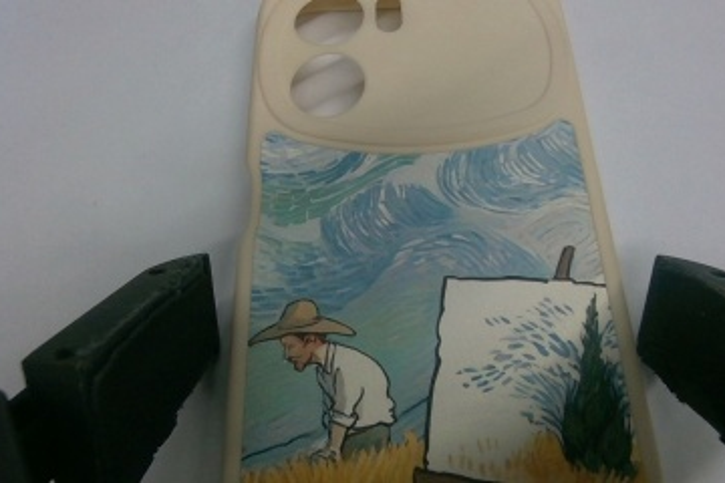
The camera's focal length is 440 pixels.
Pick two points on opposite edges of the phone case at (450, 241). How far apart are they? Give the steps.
Physical size ≈ 7.9 cm
Opposite edges: (244, 241), (611, 241)
Size in pixels = 611 - 244 = 367 px
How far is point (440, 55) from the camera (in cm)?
11.2
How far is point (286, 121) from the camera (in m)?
0.10
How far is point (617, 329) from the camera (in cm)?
8.8
